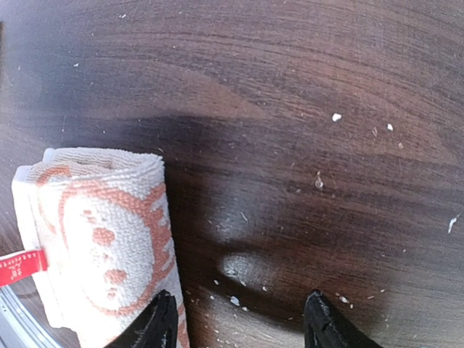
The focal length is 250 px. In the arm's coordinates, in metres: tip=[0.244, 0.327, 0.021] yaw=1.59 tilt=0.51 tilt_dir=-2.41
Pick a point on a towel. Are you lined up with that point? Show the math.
Towel: at (90, 206)
Where the gripper would land: (247, 292)
Error right in the image: about -0.034 m
Error up in the image: about 0.046 m
Image right, in the arm's axes = (cos(yaw), sin(yaw)) = (cos(1.59), sin(1.59)) = (-0.019, 1.000)
Image up, in the arm's axes = (-sin(yaw), cos(yaw)) = (-1.000, -0.019)
Move = error right * image right + error up * image up = -0.034 * (-0.019, 1.000) + 0.046 * (-1.000, -0.019) = (-0.045, -0.035) m
Target = tip + move = (0.244, 0.327) + (-0.045, -0.035) = (0.199, 0.292) m
Length of the move = sqrt((-0.045)^2 + (-0.035)^2) = 0.057 m
Lined up (within 0.02 m)? 0.057 >= 0.02, so no
